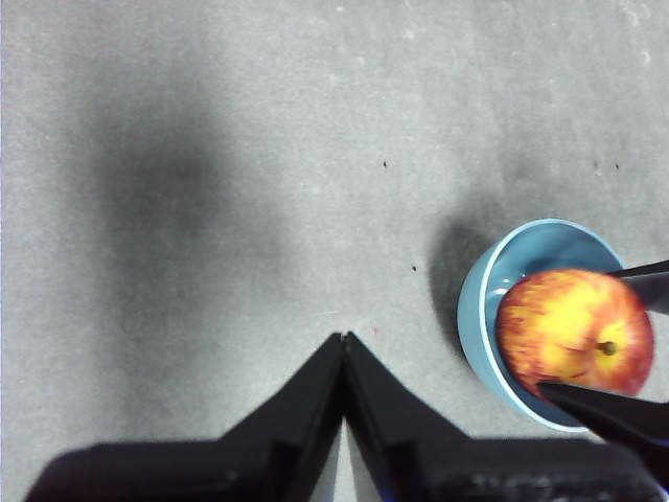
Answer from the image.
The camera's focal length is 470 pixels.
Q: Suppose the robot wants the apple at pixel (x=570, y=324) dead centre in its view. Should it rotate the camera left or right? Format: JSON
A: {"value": "right"}
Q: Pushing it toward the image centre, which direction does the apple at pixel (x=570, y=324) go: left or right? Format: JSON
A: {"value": "left"}
